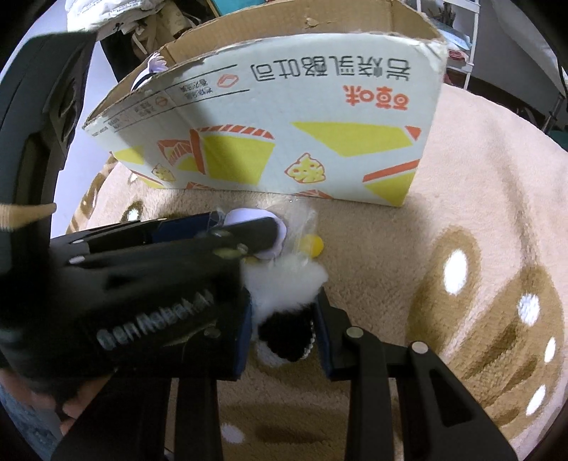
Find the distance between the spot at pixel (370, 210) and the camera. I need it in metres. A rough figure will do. 0.14 m
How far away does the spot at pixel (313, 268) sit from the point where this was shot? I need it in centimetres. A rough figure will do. 11 cm
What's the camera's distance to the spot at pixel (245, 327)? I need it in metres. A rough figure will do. 0.08 m
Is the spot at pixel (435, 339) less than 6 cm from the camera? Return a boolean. False
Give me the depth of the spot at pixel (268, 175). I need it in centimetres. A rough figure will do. 13 cm
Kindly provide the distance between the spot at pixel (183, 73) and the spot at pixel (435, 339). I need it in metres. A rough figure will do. 0.19 m
